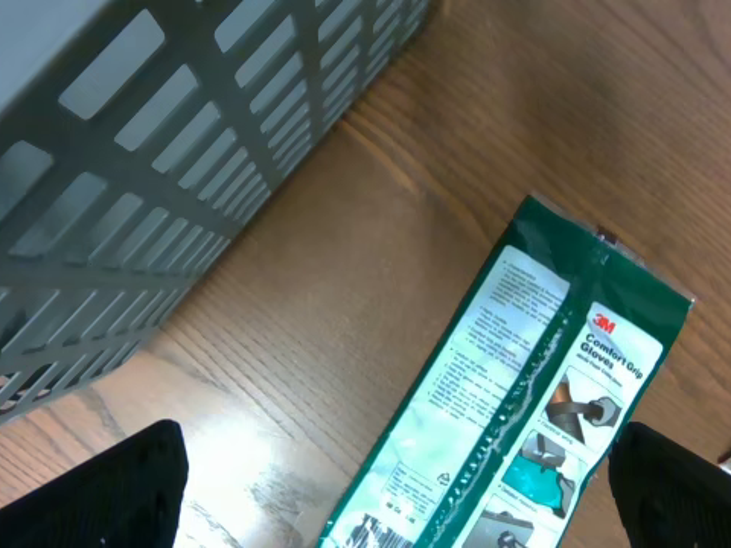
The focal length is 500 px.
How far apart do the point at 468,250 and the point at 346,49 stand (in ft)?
0.55

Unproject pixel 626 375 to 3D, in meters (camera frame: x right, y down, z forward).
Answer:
(0.175, 0.068, 0.320)

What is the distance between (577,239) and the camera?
337mm

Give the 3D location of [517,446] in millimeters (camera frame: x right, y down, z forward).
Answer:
(98, 111, 311)

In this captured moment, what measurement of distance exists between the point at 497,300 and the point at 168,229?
0.702 feet

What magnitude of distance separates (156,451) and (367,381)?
25.1cm

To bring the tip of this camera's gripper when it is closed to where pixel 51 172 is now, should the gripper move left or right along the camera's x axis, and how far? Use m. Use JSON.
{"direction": "left", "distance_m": 0.074}

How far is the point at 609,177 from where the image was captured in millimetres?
344

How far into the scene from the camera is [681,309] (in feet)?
1.09

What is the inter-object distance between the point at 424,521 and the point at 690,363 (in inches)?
8.41

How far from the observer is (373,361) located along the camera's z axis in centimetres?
33.3

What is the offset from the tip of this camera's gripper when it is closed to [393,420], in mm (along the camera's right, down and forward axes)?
(14, 62, 228)

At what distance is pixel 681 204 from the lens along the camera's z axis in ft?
1.12

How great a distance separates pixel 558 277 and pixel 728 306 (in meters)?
0.13

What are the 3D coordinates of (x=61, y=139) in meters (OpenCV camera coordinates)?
(-0.064, -0.028, 0.107)

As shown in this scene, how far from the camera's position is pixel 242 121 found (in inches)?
7.06

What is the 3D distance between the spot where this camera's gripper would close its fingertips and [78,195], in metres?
0.10

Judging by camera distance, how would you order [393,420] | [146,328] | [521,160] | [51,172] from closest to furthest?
[51,172] → [146,328] → [393,420] → [521,160]

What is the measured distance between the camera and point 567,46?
355 mm

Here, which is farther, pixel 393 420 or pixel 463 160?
pixel 463 160

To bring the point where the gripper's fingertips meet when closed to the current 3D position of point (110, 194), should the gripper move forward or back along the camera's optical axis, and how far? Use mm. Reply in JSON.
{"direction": "forward", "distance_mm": 46}

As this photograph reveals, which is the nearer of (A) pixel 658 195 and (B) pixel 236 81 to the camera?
(B) pixel 236 81

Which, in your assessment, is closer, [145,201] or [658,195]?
[145,201]

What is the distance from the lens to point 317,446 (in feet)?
1.08

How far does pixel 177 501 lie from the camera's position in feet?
0.32

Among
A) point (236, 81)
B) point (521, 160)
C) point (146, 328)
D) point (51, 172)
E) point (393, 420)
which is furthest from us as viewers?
point (521, 160)

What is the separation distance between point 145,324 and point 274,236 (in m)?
0.10
